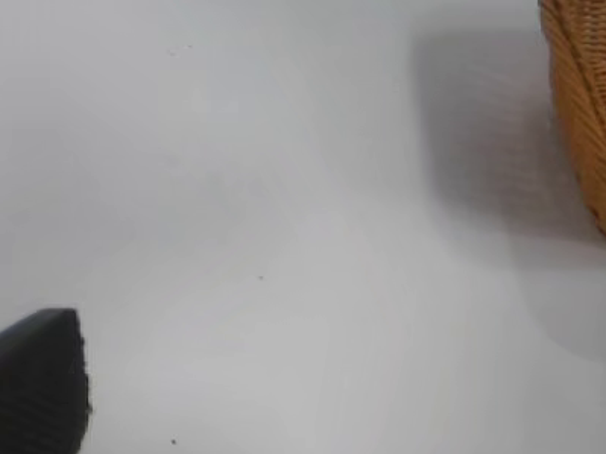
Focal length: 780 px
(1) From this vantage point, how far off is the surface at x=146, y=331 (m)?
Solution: 0.415
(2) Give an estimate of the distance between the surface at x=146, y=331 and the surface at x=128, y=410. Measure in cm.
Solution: 4.3
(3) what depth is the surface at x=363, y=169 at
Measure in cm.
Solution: 48.1
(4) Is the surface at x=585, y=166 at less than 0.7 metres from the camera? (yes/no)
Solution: yes
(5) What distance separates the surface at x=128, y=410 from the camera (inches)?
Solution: 15.4
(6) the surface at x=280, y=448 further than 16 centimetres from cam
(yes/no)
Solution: yes
